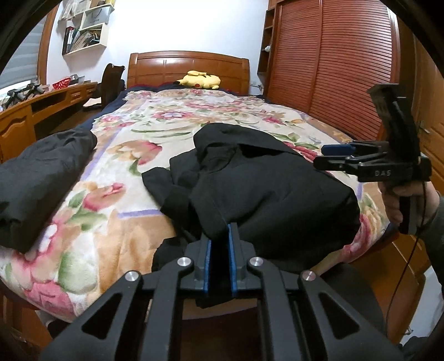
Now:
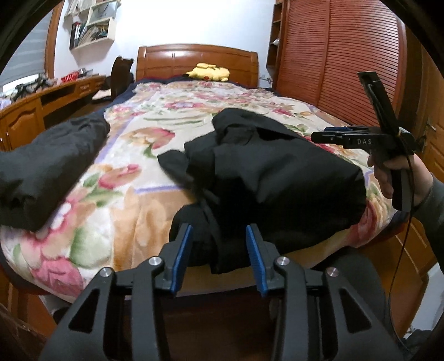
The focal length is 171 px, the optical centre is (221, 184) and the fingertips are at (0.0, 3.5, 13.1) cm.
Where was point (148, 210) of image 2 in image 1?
[131, 237]
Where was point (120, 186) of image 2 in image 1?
[104, 208]
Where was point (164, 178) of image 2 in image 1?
[148, 201]
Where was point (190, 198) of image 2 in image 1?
[173, 224]
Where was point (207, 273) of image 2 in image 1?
[193, 306]
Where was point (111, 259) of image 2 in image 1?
[97, 287]
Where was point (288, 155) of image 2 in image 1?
[274, 174]
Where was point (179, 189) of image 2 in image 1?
[162, 214]
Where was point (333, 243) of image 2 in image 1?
[326, 263]
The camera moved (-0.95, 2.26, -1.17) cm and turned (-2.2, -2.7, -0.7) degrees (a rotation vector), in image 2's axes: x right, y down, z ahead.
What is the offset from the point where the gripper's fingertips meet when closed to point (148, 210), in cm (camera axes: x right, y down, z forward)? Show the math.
Match in image 1: (131, 237)
Lens distortion: too large to triangulate
Depth by eye ≈ 19.4 cm
Right of the camera ≈ -8.9 cm
Down from the camera ≈ 3.1 cm
From the fingertips = (right, down, depth) − fingertips = (-8.9, 3.1, 19.4) − (0.0, 3.5, 13.1) = (-8.9, -0.4, 6.3) cm
Would closing now pinch that exact spot? no
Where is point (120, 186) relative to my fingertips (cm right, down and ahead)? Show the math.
Match in image 1: (104, 208)
Lens distortion: too large to triangulate
Depth by eye ≈ 23.1 cm
Right of the camera ≈ -15.5 cm
Down from the camera ≈ 0.3 cm
From the fingertips = (right, down, depth) − fingertips = (-15.5, 0.3, 23.1) − (0.0, 3.5, 13.1) = (-15.5, -3.2, 10.0) cm
Would closing now pinch that exact spot? no
